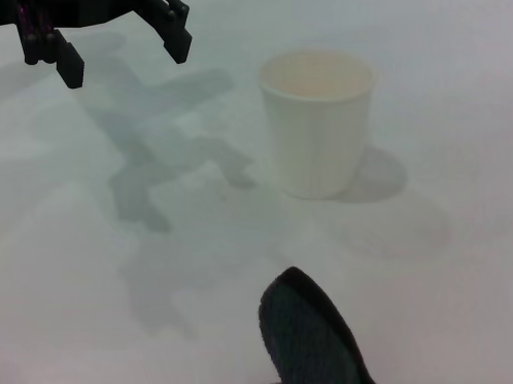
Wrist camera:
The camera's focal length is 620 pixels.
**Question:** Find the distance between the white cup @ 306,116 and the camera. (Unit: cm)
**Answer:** around 38.3 centimetres

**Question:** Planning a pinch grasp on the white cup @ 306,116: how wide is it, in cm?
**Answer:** around 6.3 centimetres

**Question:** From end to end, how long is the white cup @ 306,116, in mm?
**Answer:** around 101 millimetres

